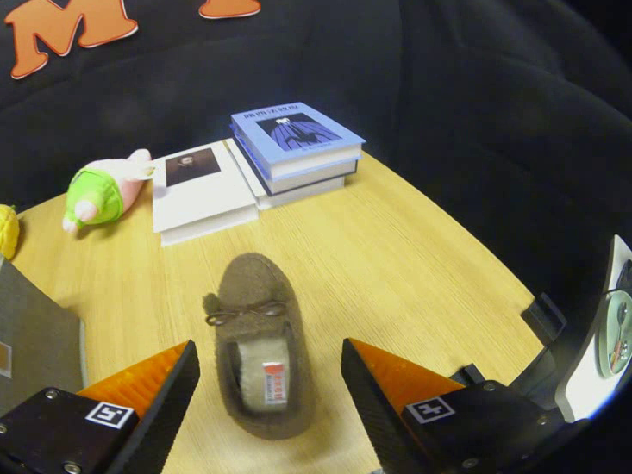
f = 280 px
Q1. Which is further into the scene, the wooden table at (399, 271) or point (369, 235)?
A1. Point (369, 235).

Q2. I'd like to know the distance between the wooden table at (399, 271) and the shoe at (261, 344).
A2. 20.9 cm.

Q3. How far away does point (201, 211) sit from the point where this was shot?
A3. 39.2 cm.

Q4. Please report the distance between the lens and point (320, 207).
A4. 46.0 cm.

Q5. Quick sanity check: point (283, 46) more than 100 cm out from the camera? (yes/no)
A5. No.

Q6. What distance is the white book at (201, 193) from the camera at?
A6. 42.3 cm.

